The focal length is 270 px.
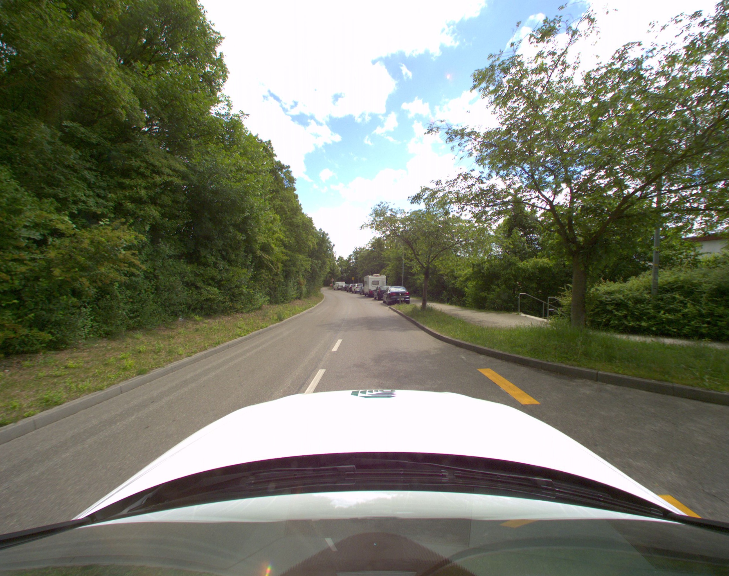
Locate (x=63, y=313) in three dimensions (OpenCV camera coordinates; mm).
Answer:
(-5885, 517, 5236)

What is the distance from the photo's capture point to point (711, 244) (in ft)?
92.9

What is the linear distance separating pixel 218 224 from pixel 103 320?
417 centimetres

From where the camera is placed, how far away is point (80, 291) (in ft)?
17.8

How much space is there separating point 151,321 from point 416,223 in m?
10.1

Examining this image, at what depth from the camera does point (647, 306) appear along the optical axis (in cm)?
779

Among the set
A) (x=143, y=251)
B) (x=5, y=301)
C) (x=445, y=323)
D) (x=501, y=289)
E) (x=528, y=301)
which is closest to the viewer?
(x=5, y=301)

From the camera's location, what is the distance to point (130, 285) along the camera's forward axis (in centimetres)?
693

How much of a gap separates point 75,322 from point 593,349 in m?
9.86

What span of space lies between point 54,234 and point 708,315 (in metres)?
14.4

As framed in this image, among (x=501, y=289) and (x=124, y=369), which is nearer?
(x=124, y=369)

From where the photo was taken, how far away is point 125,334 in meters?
6.63

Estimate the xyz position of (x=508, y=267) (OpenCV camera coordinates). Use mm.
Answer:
(7515, -1021, 14809)

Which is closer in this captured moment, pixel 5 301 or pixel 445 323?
pixel 5 301

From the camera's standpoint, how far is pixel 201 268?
929 cm

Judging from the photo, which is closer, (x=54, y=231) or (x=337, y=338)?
(x=54, y=231)

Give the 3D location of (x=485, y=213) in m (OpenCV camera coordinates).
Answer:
(2.79, -1.73, 6.53)

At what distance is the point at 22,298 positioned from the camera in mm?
4644

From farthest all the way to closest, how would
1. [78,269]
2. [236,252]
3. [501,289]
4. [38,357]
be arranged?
[501,289], [236,252], [78,269], [38,357]

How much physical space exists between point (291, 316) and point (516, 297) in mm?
11628

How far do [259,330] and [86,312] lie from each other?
4208 millimetres

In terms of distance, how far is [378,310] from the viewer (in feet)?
57.8

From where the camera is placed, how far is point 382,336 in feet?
27.5
